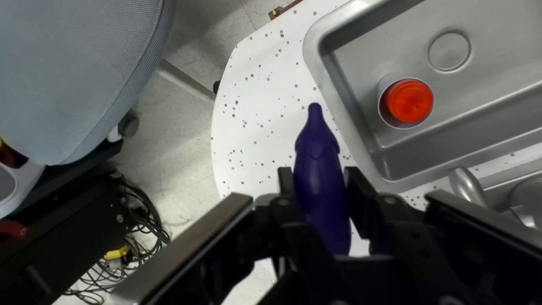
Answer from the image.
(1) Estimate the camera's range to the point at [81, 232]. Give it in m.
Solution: 0.861 metres
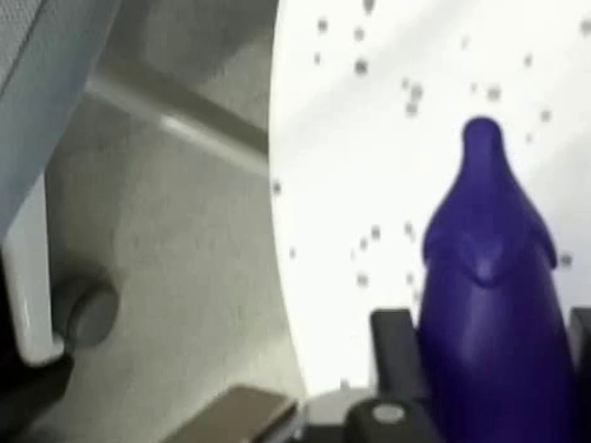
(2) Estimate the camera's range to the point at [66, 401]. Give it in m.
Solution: 1.000 metres
